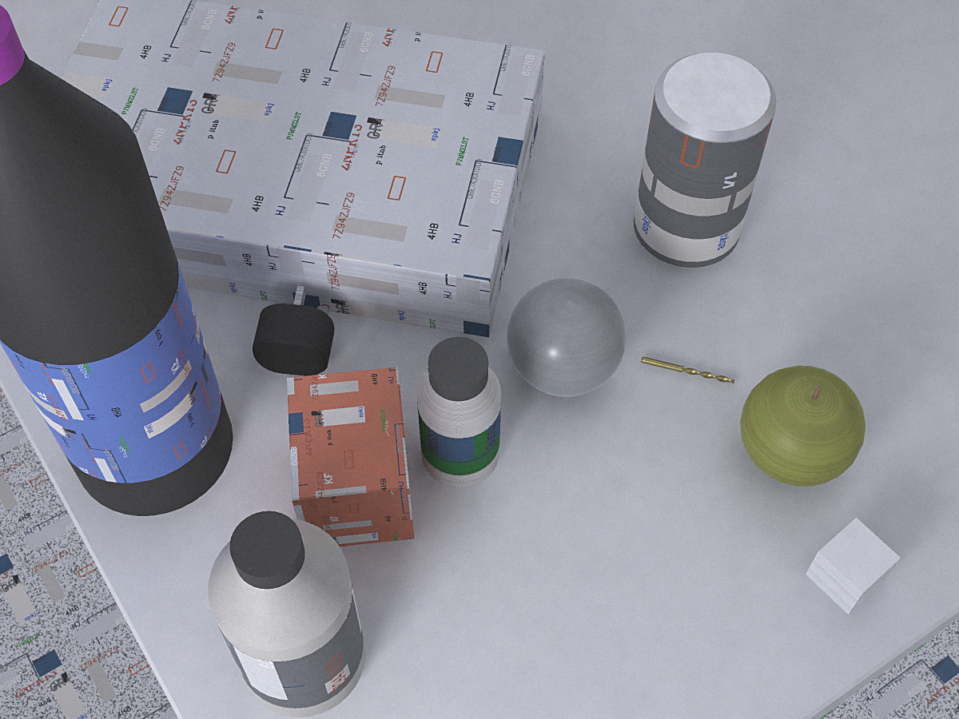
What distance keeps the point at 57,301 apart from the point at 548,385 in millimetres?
277

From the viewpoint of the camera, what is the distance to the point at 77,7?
907mm

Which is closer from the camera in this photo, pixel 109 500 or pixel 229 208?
pixel 109 500

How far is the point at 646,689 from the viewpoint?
648 millimetres

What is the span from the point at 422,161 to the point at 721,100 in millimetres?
177

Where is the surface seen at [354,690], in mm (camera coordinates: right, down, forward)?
(-63, 166, 647)

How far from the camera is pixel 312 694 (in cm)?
61.4

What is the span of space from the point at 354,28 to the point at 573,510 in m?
0.340

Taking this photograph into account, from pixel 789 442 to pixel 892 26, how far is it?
1.252 feet

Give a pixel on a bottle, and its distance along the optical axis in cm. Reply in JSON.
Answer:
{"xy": [288, 613], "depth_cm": 55.1}

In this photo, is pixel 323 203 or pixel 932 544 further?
pixel 323 203

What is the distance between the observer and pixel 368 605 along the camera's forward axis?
0.671 m

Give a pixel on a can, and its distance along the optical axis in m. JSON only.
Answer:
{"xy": [702, 157], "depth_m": 0.698}

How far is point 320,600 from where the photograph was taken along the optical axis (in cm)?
55.8

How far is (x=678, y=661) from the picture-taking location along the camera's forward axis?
65.6 cm

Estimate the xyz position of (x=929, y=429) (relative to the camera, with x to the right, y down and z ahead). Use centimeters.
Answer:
(25.4, 3.9, 72.7)

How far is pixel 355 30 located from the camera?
2.674ft

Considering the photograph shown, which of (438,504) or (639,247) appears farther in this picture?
(639,247)

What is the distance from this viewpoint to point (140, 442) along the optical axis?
2.077 ft
